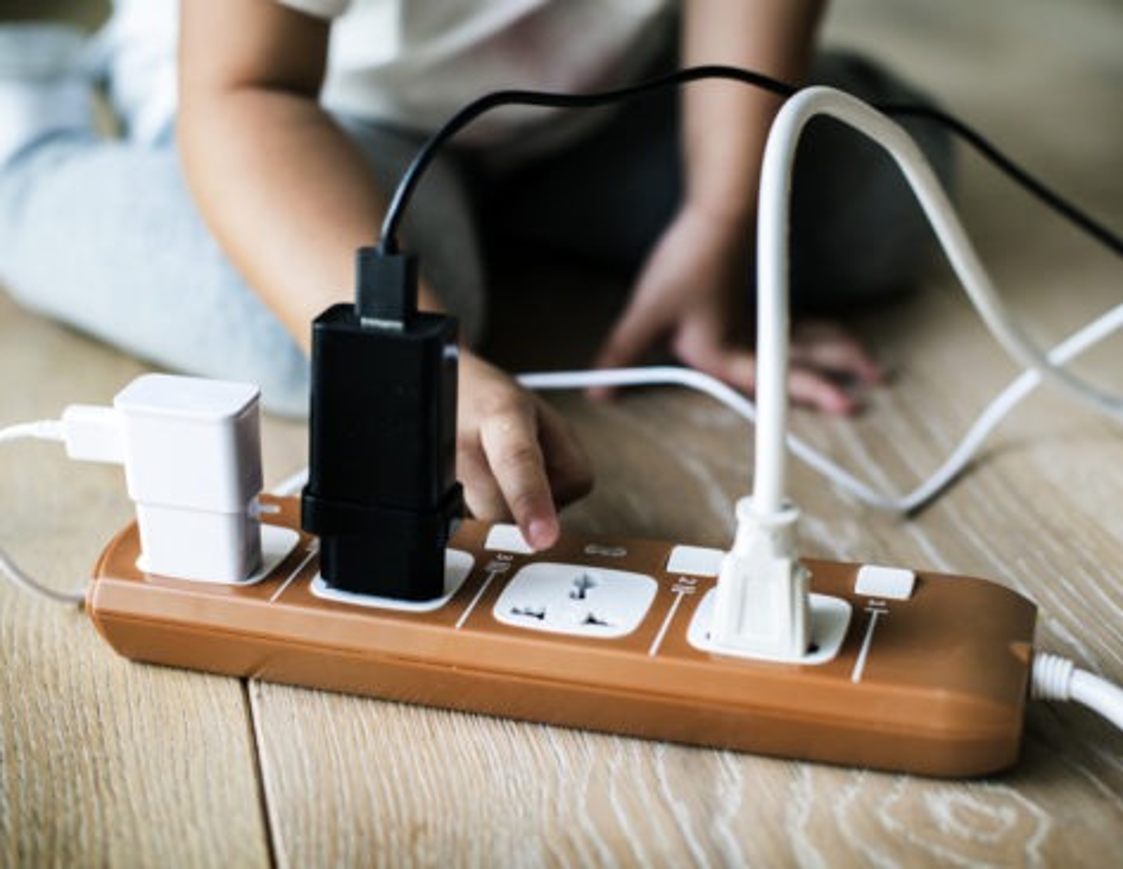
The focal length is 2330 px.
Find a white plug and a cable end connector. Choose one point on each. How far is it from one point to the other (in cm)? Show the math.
White plug: at (184, 471), depth ≈ 69.4 cm
Cable end connector: at (763, 590), depth ≈ 66.2 cm
Offset across the image ≈ 17.3 cm
Depth offset = 69.4 − 66.2 = 3.2 cm
Straight-line distance = √(offset across the image² + depth offset²) = √(17.3² + 3.2²) = 17.6 cm
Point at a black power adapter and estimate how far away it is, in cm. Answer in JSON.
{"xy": [383, 435], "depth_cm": 67.7}
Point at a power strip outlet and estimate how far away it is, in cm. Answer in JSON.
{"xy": [616, 649], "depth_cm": 67.5}
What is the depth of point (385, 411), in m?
0.67
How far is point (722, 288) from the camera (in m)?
1.00
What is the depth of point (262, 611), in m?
0.70
